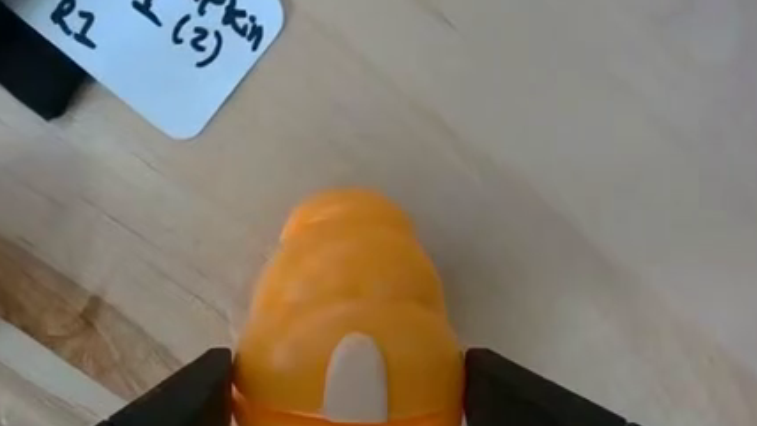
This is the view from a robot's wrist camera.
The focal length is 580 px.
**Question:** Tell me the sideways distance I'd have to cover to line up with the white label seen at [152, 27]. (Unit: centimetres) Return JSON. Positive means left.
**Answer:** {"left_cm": 4.0}

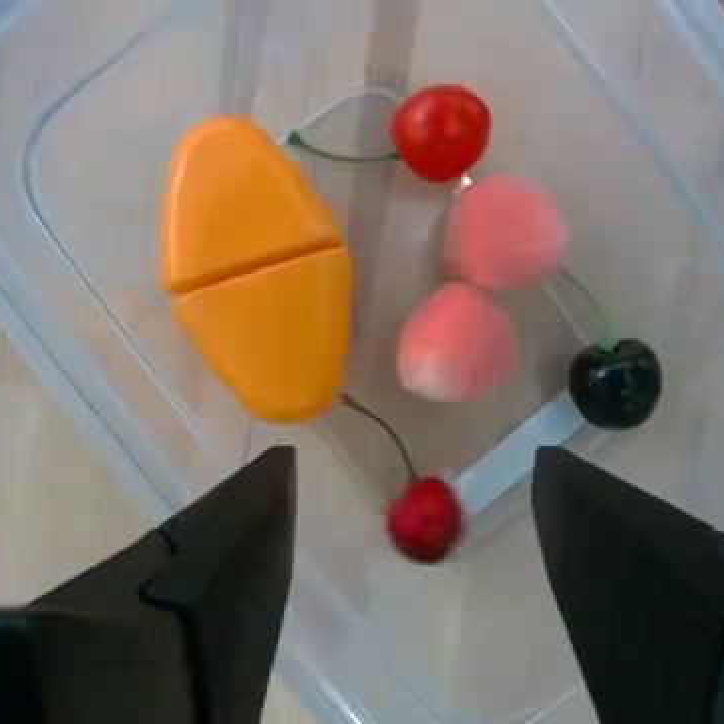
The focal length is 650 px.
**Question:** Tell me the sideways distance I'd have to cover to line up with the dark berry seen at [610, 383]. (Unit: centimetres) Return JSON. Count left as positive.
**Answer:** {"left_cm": -5.4}

